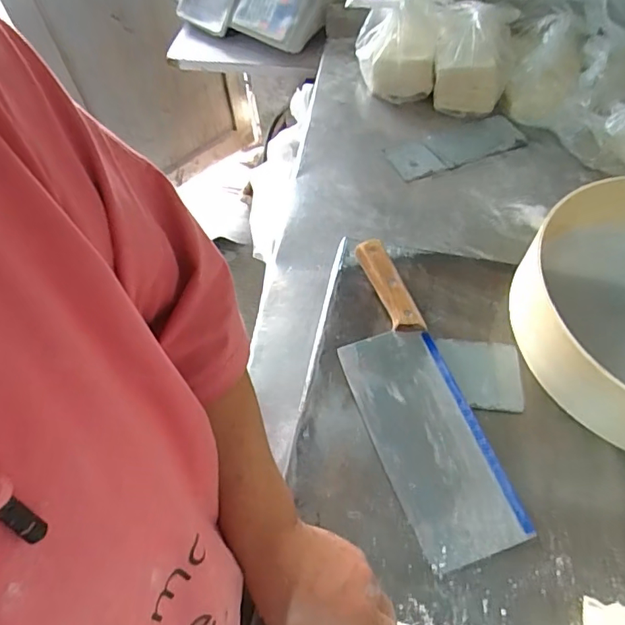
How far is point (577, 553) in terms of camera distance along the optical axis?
421 mm

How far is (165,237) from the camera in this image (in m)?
0.307

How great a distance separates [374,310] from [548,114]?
41.3cm

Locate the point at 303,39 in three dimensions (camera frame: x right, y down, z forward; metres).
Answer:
(-0.015, -0.457, 0.857)

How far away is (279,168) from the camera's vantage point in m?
0.795

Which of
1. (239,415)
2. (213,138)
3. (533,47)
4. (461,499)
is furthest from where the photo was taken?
(213,138)

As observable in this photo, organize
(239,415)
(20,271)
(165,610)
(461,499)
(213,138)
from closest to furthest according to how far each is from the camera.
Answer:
(20,271)
(165,610)
(239,415)
(461,499)
(213,138)

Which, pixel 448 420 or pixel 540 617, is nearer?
pixel 540 617

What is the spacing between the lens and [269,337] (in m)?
0.562

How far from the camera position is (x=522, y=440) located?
466mm

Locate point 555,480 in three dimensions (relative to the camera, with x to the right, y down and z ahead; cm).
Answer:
(21.3, 14.8, 44.8)

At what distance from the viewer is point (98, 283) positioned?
208 mm

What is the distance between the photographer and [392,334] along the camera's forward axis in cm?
51.8

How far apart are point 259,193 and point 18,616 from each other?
776 millimetres

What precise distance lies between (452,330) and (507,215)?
0.195 metres

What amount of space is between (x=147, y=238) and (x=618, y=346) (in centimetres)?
46.7

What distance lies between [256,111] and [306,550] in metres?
1.399

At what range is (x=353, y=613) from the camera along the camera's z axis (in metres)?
0.327

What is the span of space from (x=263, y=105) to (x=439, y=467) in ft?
4.204

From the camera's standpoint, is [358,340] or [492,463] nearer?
[492,463]

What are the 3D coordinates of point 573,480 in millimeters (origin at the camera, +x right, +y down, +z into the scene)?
(229, 148, 448)

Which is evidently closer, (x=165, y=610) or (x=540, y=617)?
(x=165, y=610)

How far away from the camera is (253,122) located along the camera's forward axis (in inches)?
62.74
